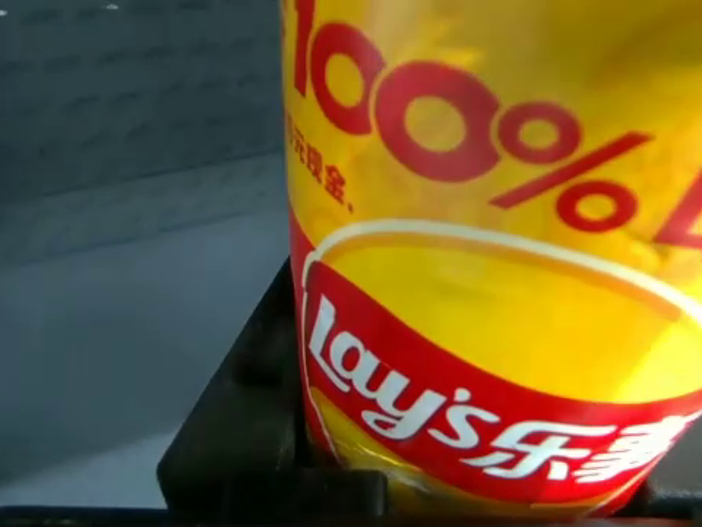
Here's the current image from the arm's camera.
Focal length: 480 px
Input: What distance is point (236, 155) from the camera at? Reply in plain English.
Output: The range from the camera to point (236, 155) is 35.7 centimeters.
Input: Is point (27, 151) farther from the camera than point (281, 220), or is it the other way around? Reply in plain English.
Output: Of point (27, 151) and point (281, 220), the more distant from the viewpoint is point (281, 220).
Input: How much is the distance from point (236, 155) to point (38, 186)? Reply in plain English.
Output: A straight line from point (236, 155) to point (38, 186) would be 12.8 centimeters long.
Input: What's the depth to point (65, 73)? Reply in plain English.
Output: From where the picture was taken, point (65, 73) is about 28.6 centimeters away.
Input: I need to know: is point (38, 186) nearer the camera than point (65, 457) is?
Output: no
